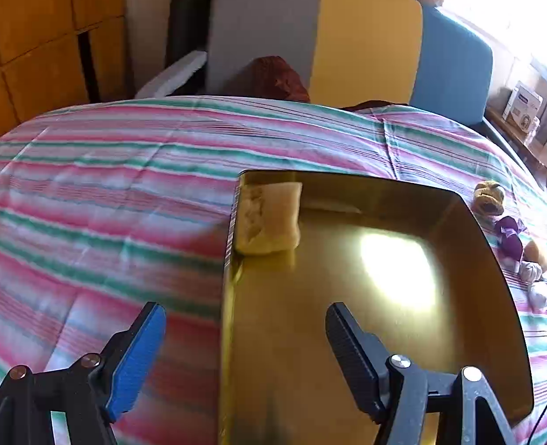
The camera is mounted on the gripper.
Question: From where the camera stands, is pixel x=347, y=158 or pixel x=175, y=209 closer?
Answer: Pixel x=175, y=209.

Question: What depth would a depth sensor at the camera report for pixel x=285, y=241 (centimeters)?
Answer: 23.6 centimetres.

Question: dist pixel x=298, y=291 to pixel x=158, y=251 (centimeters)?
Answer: 14.1 centimetres.

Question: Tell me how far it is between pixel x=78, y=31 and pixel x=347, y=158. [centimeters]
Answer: 106.9 centimetres.

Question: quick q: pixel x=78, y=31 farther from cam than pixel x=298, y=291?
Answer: Yep.

